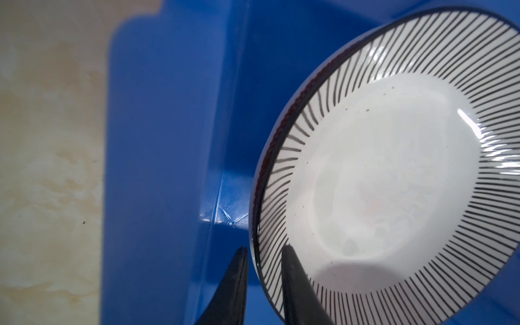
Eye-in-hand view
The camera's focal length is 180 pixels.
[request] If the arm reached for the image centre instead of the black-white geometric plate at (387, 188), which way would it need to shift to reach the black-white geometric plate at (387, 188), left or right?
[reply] right
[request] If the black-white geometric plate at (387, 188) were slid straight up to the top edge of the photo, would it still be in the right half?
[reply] yes
